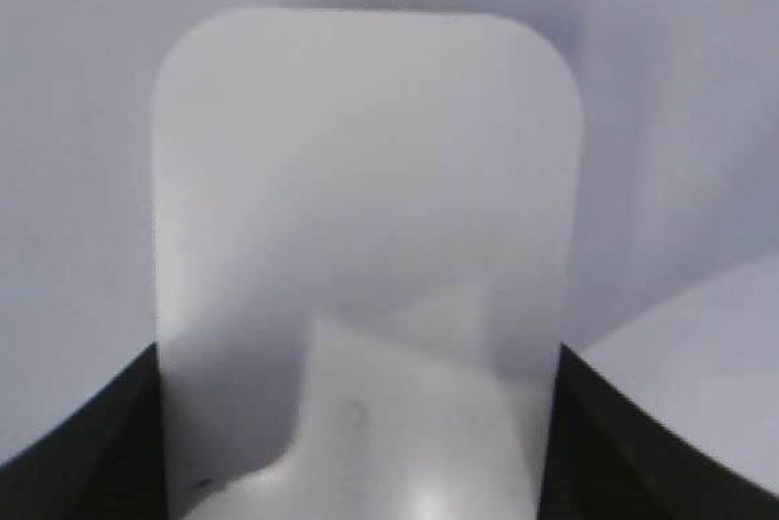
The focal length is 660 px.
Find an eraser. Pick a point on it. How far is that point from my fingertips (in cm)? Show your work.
Where the fingertips would meet: at (351, 378), depth ≈ 12.1 cm
Eraser: at (360, 236), depth ≈ 10.0 cm
Forward = object depth - fingertip depth = 10.0 - 12.1 = -2.1 cm
Right of the fingertips ≈ 0.2 cm
Down from the fingertips ≈ -2.6 cm
Total distance = √(forward² + right² + down²) = √((-2.1)² + 0.2² + (-2.6)²) = 3.3 cm
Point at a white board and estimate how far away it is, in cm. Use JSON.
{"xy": [30, 144], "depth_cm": 12.7}
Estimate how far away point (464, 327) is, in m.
0.103
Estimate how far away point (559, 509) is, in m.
0.099
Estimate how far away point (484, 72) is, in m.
0.094
